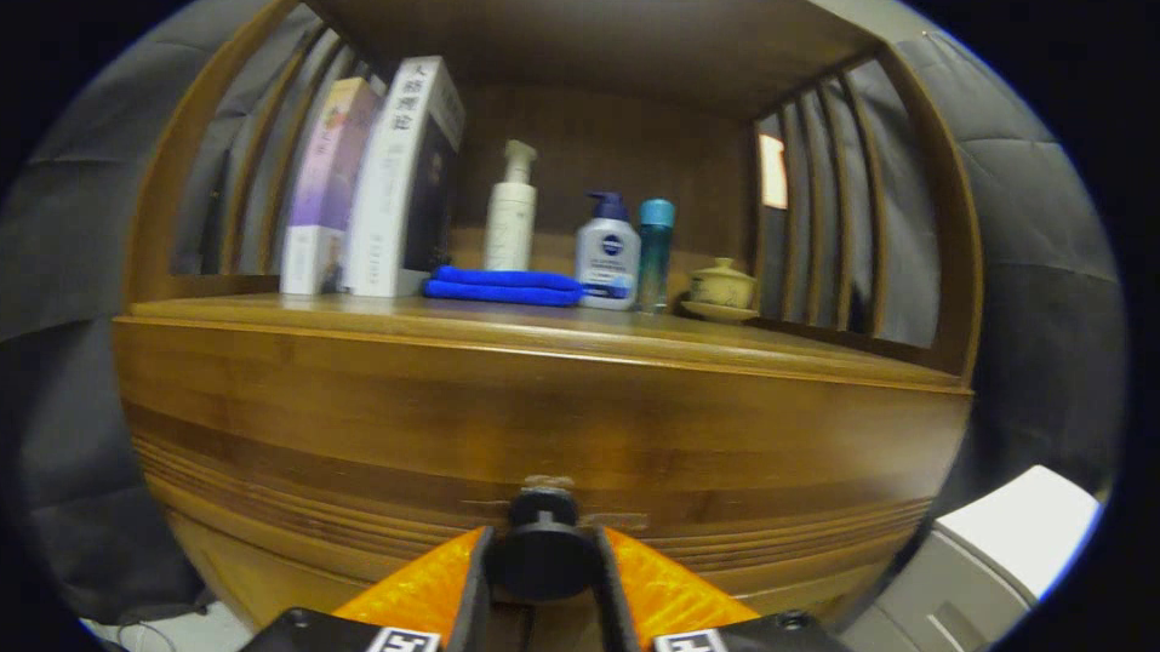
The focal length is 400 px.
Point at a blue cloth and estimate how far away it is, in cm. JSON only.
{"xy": [476, 278], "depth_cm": 31.6}
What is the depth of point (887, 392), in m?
0.14
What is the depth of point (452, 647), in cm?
6.5
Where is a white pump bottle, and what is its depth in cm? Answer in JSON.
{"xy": [509, 217], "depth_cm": 35.8}
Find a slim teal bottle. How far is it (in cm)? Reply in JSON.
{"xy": [655, 207], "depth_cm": 36.4}
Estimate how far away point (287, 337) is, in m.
0.14
